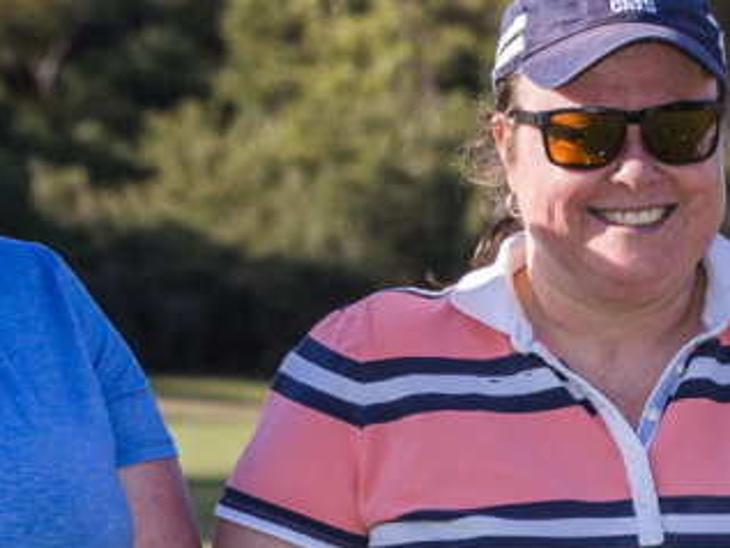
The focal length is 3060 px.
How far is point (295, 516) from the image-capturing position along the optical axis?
10.1ft

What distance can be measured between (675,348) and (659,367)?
32mm

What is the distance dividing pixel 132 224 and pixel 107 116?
29.5ft

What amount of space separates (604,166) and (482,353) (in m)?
0.22

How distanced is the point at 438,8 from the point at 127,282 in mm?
18435

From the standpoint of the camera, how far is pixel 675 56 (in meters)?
3.12

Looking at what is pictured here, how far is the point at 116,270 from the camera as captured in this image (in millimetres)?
34458

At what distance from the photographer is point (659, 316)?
315cm

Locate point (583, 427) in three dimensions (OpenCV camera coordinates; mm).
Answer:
(215, 151, 3048)

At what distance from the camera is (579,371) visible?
3111 mm

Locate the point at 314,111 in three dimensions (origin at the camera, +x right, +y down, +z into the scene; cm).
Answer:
(-54, -189, 3665)

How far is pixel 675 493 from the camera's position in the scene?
118 inches

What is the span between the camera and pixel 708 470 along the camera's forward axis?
301 centimetres

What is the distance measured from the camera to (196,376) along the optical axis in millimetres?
33680

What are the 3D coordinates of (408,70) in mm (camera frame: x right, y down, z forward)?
(272, -1200, 18395)

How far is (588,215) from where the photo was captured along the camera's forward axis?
3075 mm
